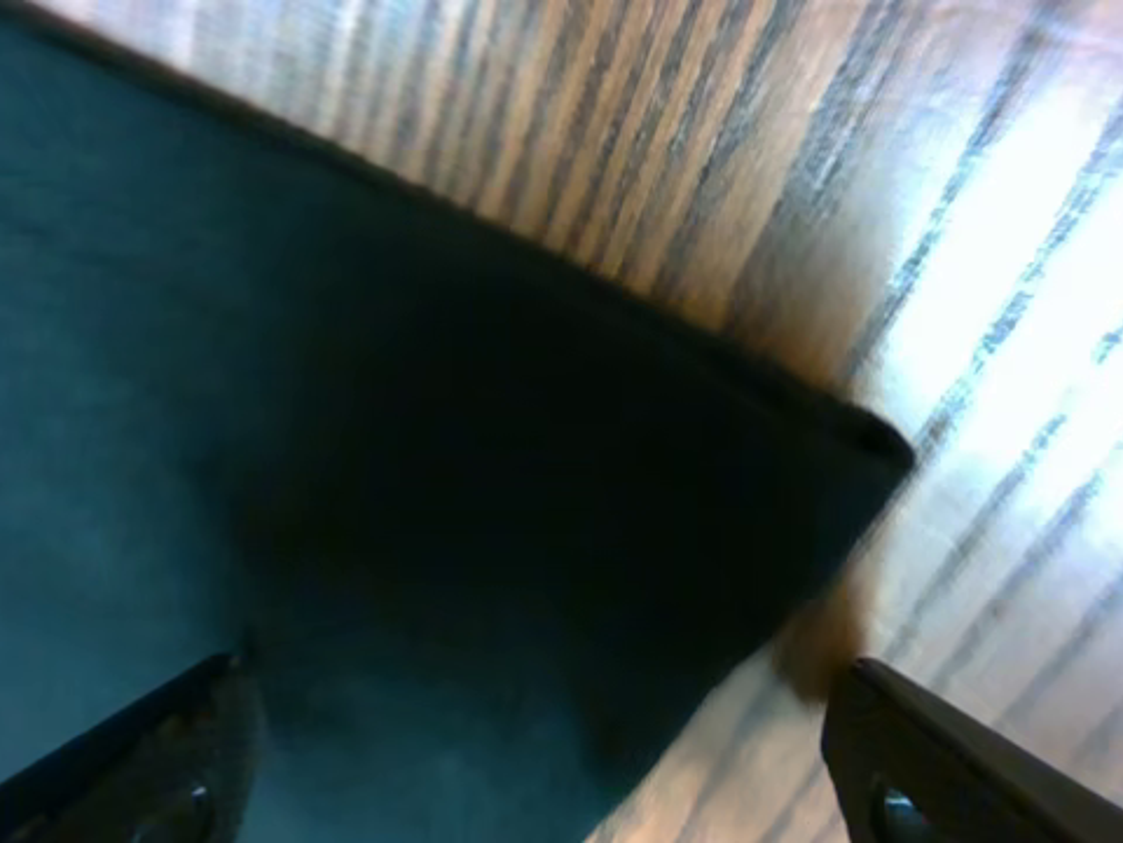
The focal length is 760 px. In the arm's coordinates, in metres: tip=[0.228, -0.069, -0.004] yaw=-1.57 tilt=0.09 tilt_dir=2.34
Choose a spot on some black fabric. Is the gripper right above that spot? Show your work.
Black fabric: pixel (216, 401)
Where the gripper would land: (539, 694)
Gap right in the picture: about -0.034 m
Gap up in the picture: about 0.040 m
Picture right, in the arm's axes = (cos(yaw), sin(yaw)) = (cos(-1.57), sin(-1.57)) = (0.001, -1.000)
Picture up, in the arm's axes = (-sin(yaw), cos(yaw)) = (1.000, 0.001)
Move = gap right * picture right + gap up * picture up = -0.034 * (0.001, -1.000) + 0.040 * (1.000, 0.001) = (0.040, 0.034) m
Target = tip + move = (0.228, -0.069) + (0.040, 0.034) = (0.268, -0.035) m
Length of the move = sqrt(0.040^2 + 0.034^2) = 0.052 m
Lined up (within 0.02 m)? 0.052 >= 0.02, so no
